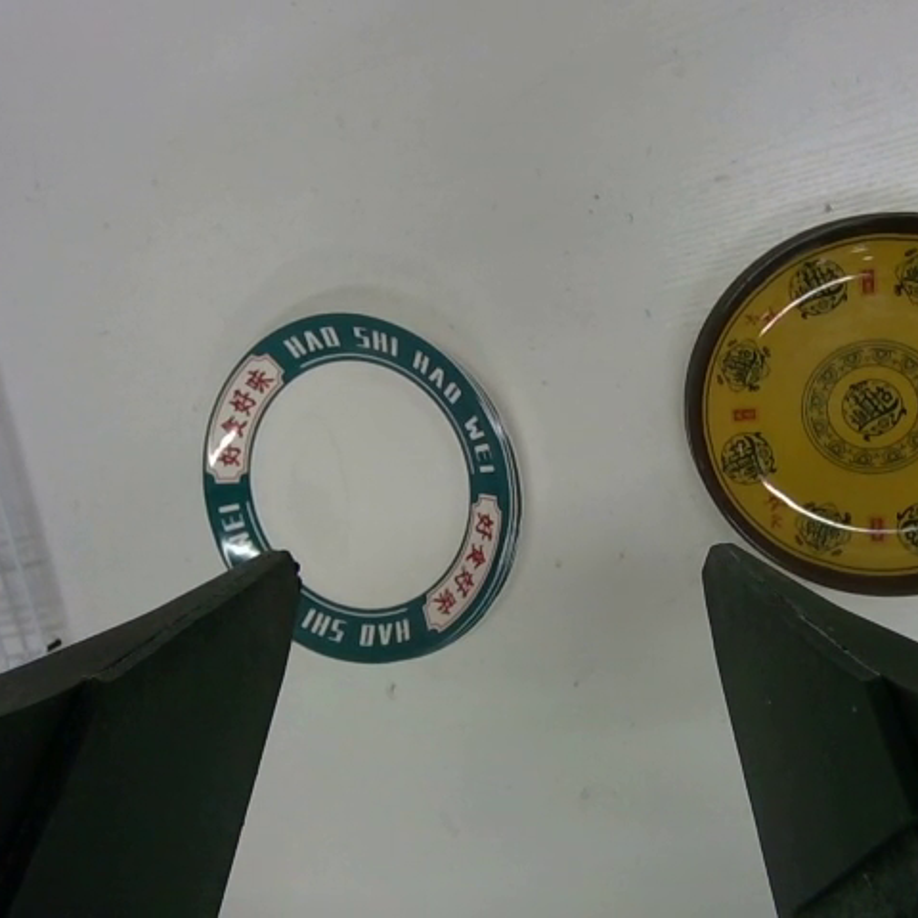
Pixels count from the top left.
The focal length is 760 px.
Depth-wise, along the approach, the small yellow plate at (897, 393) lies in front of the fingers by 0.136 metres.
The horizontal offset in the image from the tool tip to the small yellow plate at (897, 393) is 0.157 metres right.
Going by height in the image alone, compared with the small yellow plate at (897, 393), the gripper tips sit lower.
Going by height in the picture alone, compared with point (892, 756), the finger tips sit higher.
